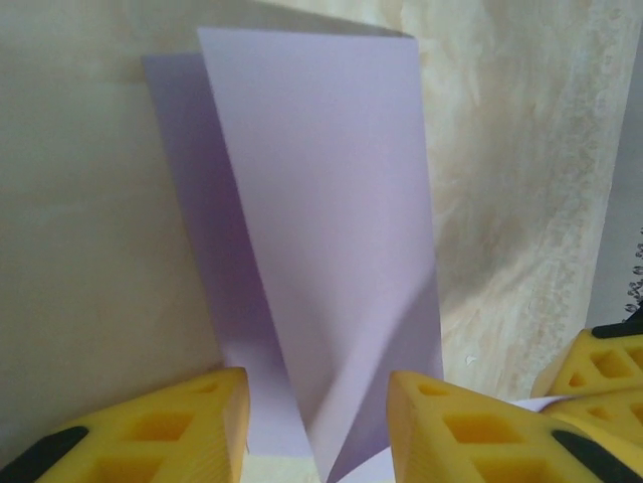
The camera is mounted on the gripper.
The depth of point (179, 112) is 0.08 meters.
The depth of point (481, 412) is 0.07 meters.
The depth of point (168, 166) is 0.08 meters.
The depth of point (523, 55) is 0.21 meters.
The depth of point (478, 357) is 0.24 meters.
The depth of point (24, 203) is 0.06 meters.
